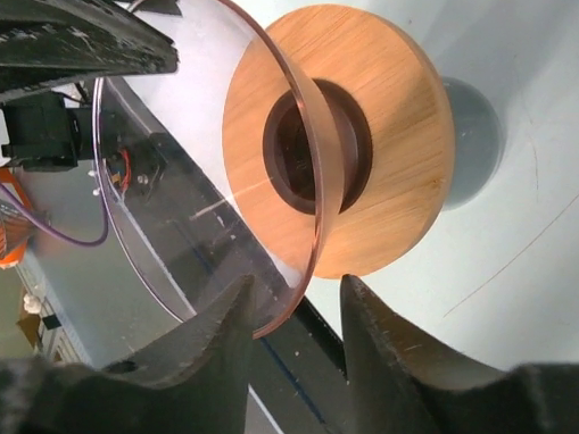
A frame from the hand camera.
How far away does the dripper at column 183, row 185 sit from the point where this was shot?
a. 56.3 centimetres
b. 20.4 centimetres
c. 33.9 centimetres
b. 20.4 centimetres
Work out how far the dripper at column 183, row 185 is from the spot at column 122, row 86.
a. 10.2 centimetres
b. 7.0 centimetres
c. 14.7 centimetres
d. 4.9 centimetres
d. 4.9 centimetres
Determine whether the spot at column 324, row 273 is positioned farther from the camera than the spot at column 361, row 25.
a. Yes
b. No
a. Yes
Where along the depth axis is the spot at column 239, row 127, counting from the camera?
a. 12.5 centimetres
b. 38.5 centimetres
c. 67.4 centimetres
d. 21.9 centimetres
d. 21.9 centimetres
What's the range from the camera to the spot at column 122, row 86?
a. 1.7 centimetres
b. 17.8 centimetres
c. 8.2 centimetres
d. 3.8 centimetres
b. 17.8 centimetres
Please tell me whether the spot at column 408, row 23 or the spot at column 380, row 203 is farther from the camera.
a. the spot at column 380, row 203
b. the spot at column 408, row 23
b. the spot at column 408, row 23
